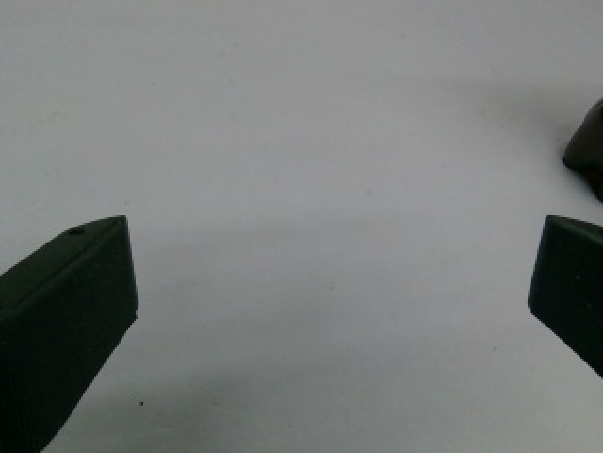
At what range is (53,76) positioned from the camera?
0.586 feet

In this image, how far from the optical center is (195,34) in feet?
0.710

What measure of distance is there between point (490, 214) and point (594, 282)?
0.122 metres

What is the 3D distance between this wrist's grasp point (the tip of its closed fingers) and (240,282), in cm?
5.1

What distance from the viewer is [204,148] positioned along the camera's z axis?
0.176m

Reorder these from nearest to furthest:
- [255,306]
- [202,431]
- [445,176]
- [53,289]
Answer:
[53,289] < [202,431] < [255,306] < [445,176]

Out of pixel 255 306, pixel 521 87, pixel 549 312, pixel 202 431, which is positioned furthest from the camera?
pixel 521 87

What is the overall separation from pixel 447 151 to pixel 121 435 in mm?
187

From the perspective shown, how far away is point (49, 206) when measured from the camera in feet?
0.478

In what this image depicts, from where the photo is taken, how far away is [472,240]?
18.2cm

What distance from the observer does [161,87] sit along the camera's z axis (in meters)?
0.190

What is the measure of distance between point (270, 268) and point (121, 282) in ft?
0.232

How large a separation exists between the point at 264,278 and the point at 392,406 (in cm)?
6.1

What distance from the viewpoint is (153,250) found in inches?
5.72

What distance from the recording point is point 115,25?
20.6 centimetres

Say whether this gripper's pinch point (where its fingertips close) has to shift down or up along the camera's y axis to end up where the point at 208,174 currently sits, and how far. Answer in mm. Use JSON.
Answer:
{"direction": "up", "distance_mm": 23}

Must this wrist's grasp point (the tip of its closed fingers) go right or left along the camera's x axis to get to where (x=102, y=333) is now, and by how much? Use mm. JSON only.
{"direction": "left", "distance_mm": 50}

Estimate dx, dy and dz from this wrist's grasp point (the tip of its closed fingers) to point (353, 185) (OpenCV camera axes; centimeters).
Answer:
(1.2, -2.0, 7.2)

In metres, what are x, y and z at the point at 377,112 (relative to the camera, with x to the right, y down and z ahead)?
(0.040, -0.060, 0.216)

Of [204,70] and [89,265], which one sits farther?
[204,70]

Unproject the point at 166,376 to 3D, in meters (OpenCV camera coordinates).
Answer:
(-0.041, 0.045, 0.124)

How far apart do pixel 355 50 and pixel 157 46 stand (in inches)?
4.40

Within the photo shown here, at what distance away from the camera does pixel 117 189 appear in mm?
155

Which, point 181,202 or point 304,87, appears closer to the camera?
point 181,202

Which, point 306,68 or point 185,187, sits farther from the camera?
point 306,68

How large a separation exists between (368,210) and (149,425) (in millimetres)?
114

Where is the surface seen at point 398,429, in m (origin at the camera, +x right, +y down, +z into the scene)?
(0.031, 0.065, 0.130)
